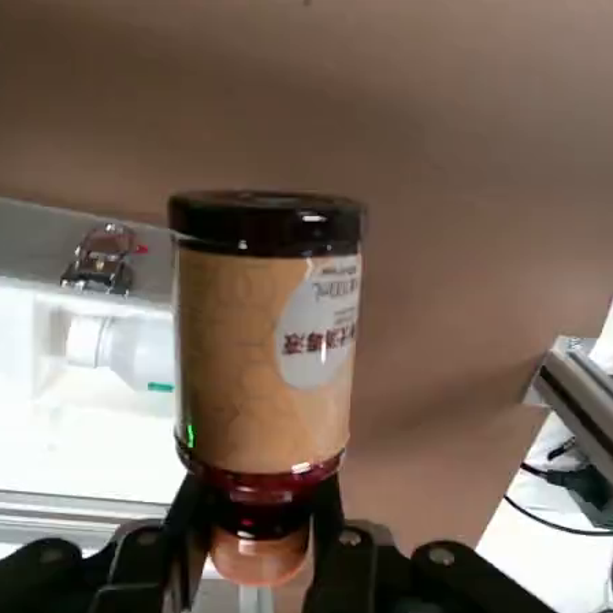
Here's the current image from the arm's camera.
Assuming they are the same real size, which would fill less of this camera's frame, the brown bottle at (x=267, y=262) or the white bottle at (x=136, y=344)?
[1] the brown bottle [2] the white bottle
=> [2] the white bottle
A sideways reach starts at the white bottle at (x=136, y=344) and ends at the brown bottle at (x=267, y=262). Which image direction is that, left or right?
[1] left [2] right
=> [2] right
To guide a person at the camera from the brown bottle at (x=267, y=262) to the white bottle at (x=136, y=344), do I say go left or right?
[1] right [2] left
=> [2] left
